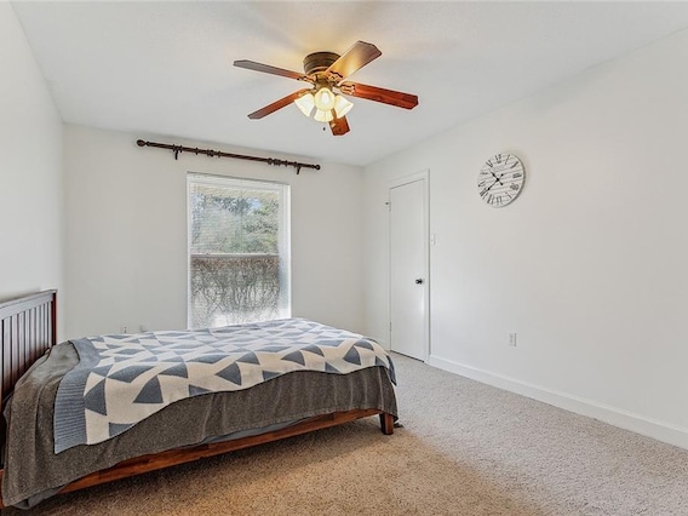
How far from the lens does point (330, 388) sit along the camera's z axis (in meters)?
2.34

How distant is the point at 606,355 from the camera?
2.68 m

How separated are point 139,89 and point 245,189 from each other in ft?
5.59

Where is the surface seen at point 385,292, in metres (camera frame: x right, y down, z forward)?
(0.53, 0.44, 4.91)

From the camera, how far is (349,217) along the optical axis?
17.2 feet

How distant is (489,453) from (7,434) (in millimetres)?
2381

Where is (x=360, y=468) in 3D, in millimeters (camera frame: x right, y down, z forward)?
(89, 1144, 2086)

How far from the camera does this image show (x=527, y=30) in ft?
7.43

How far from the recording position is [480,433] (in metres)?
2.52

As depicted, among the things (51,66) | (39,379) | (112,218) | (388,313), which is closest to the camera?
(39,379)

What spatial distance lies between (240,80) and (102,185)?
76.7 inches

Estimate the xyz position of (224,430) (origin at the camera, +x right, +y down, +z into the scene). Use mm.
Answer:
(-624, 902, 2002)

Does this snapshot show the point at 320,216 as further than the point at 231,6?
Yes

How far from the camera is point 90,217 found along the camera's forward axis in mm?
3701

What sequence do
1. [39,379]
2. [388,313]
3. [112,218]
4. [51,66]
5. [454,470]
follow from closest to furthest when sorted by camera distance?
[39,379], [454,470], [51,66], [112,218], [388,313]

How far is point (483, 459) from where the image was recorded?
2174 mm

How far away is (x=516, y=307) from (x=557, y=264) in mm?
510

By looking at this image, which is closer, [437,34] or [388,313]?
[437,34]

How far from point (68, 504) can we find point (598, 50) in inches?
154

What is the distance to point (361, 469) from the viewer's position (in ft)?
6.80

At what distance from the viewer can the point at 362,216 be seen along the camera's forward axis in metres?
5.31

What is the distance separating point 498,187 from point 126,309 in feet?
12.4
